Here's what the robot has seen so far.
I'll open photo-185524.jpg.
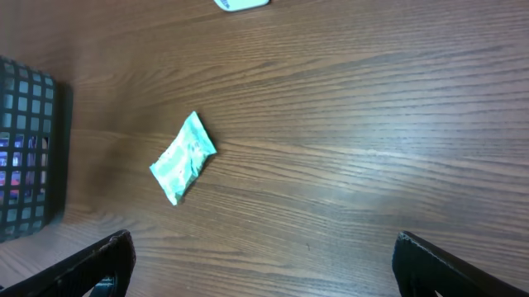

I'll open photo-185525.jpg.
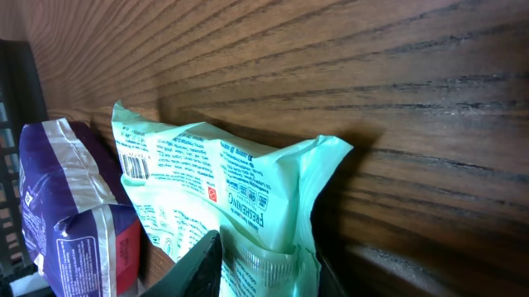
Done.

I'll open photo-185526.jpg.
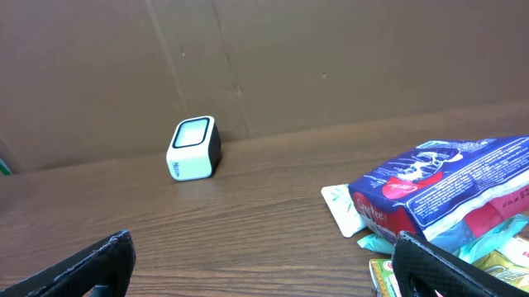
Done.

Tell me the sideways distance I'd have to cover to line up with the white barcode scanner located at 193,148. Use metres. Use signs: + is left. +0.137
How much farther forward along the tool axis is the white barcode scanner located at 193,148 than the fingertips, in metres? 0.401
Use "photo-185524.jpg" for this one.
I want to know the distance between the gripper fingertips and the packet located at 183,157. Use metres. 0.350
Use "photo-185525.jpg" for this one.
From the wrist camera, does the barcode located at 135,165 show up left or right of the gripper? left
